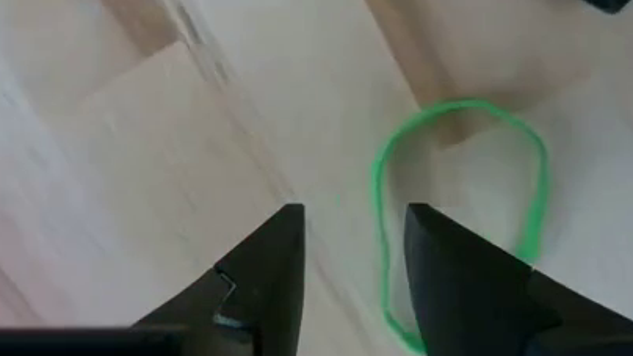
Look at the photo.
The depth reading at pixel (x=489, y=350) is 7 centimetres.
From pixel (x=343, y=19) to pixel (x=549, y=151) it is 6 centimetres.
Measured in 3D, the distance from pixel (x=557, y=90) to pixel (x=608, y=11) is 2 centimetres.
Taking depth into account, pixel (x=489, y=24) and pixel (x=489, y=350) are 8 centimetres apart.
